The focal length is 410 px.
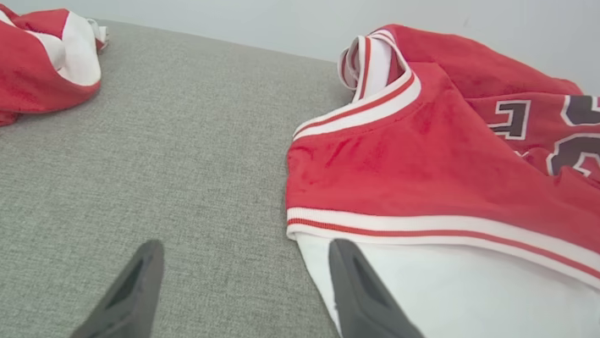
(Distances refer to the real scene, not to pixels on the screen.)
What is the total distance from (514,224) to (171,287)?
166 millimetres

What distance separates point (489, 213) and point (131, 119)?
0.698 feet

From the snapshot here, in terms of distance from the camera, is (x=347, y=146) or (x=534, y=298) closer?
(x=534, y=298)

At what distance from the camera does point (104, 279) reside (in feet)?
0.531

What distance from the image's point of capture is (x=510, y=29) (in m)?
0.618

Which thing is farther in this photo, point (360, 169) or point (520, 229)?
point (360, 169)

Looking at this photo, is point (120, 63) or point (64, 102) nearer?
point (64, 102)

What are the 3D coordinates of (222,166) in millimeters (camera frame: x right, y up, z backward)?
(-45, 2, -237)

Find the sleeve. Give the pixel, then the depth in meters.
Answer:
[487,332], 0.179 meters

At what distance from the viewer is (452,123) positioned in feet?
0.854

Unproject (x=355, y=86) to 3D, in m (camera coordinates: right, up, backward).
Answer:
(0.040, 0.061, -0.334)

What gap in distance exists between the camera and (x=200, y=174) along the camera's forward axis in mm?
228

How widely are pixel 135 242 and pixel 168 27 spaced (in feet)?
1.631

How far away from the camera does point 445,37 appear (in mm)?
334

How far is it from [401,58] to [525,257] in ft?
0.499

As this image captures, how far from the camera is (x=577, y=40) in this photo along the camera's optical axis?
2.052 feet

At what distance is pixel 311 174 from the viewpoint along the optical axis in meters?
0.234

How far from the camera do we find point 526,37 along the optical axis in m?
0.623
